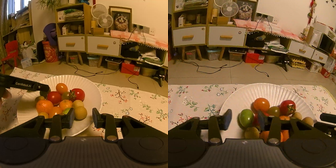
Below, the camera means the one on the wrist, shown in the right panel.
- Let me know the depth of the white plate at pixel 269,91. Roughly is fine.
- 24 cm.
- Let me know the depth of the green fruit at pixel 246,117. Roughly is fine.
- 17 cm.
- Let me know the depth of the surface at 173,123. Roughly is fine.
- 15 cm.
